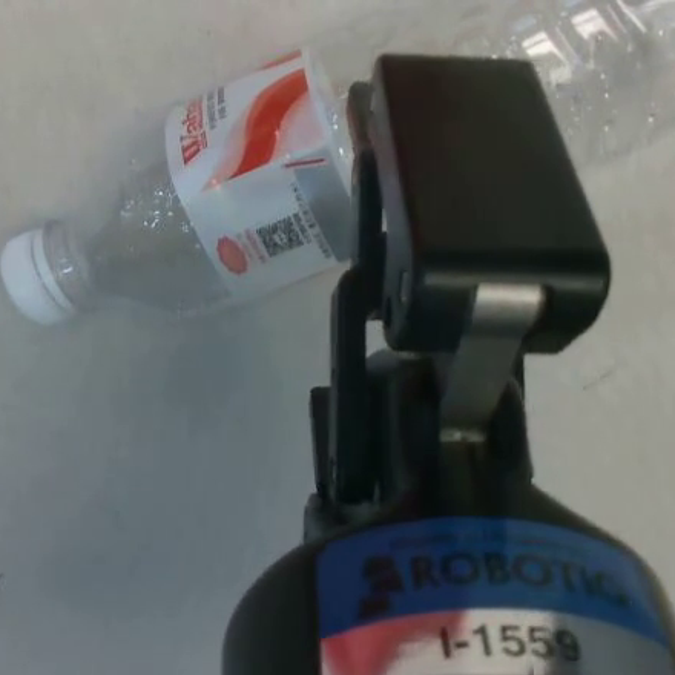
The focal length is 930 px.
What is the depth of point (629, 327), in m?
0.38
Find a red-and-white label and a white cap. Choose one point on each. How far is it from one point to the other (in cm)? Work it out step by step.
Red-and-white label: at (249, 154), depth: about 26.4 cm
White cap: at (31, 284), depth: about 30.6 cm
Gap across the image: about 7.9 cm
Depth gap = 30.6 - 26.4 = 4.2 cm
Distance = sqrt(gap across the image^2 + depth gap^2) = sqrt(7.9^2 + 4.2^2) = 8.9 cm
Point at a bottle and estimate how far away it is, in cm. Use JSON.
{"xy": [232, 214], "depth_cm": 27.0}
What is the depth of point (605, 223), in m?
0.35
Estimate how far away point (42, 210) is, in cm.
33.6
